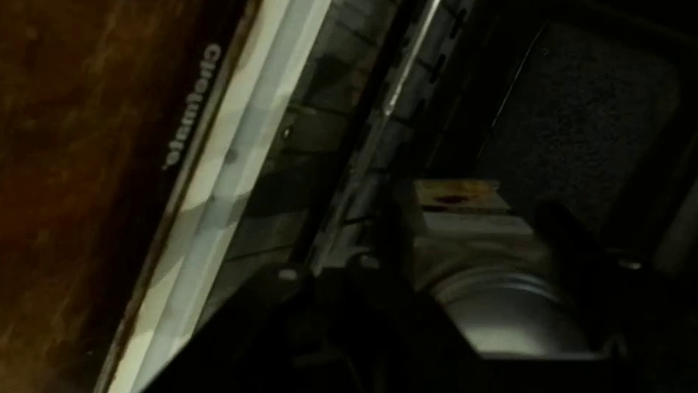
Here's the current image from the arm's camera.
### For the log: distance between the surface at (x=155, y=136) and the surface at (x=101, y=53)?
4.0 cm

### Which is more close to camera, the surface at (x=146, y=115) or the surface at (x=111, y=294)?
the surface at (x=146, y=115)

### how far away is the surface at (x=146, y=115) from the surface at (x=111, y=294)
7.5 cm

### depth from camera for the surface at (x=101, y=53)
15.7 cm

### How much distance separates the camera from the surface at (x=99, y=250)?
19.6 cm

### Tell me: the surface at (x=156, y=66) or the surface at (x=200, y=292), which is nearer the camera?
the surface at (x=156, y=66)

